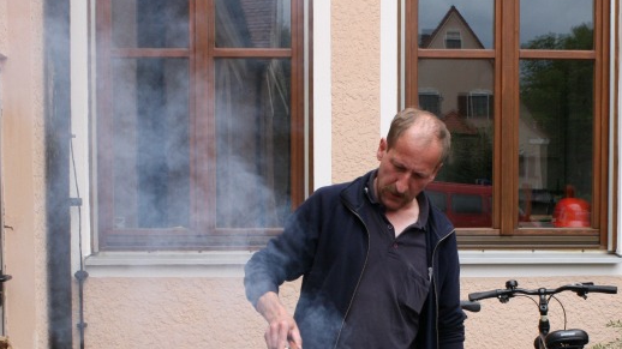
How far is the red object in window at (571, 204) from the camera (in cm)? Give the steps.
Edge pixels: (571, 185), (571, 228)
Real span ≈ 30.2 cm
Apparent span = 228 - 185 = 43 px
Focal length ≈ 870 px
Depth = focal length * real span / apparent span = 870 * 30.2 / 43 = 611.0 cm
